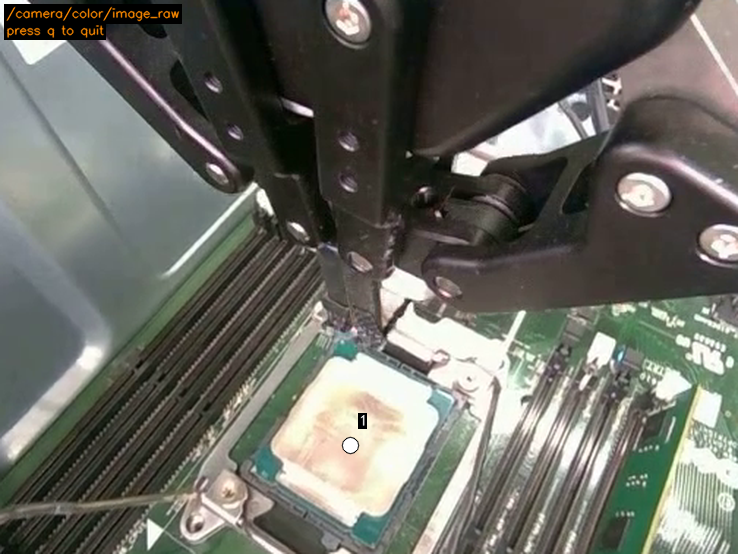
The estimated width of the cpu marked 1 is four centimetres.
